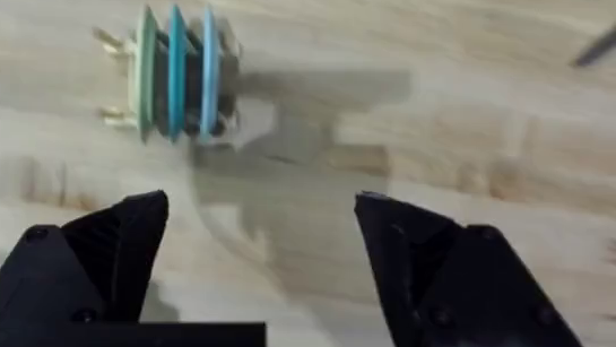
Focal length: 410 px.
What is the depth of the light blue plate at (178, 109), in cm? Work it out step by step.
Physical size ~ 9.8 cm
Opposite edges: (177, 7), (177, 136)
Apparent size = 136 - 7 = 129 px
Distance from the camera = focal length * physical size / apparent size = 410 * 9.8 / 129 = 31.1 cm
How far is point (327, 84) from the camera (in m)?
0.410
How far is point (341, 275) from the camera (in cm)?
43.0
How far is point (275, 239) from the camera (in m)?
0.426
